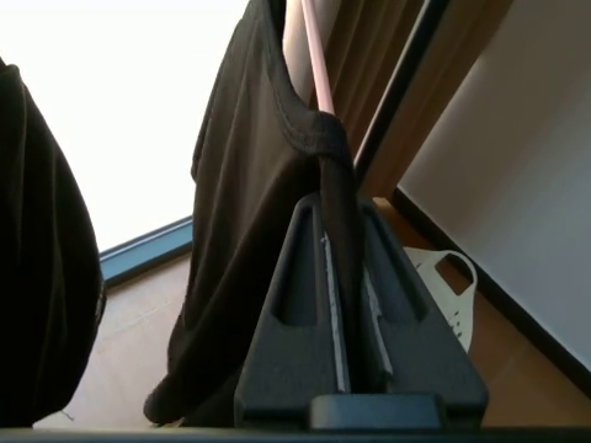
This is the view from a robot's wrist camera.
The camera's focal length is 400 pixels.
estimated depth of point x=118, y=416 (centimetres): 107
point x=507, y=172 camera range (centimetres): 132
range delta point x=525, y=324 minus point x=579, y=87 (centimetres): 40
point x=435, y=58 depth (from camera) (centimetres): 107
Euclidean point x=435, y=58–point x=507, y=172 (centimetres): 51
